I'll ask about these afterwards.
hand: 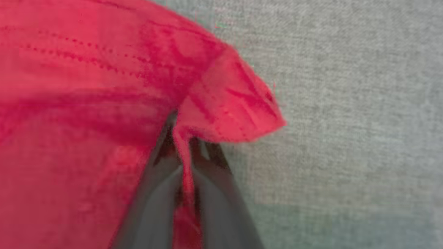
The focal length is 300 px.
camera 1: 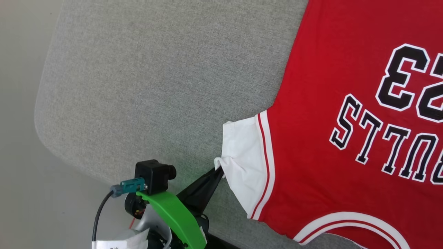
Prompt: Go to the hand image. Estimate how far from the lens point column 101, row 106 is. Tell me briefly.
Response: It's about 3.6 in away.

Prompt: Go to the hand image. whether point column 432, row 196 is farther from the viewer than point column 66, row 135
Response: yes

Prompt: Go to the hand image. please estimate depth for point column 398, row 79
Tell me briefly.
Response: Point column 398, row 79 sits about 4.4 in away.

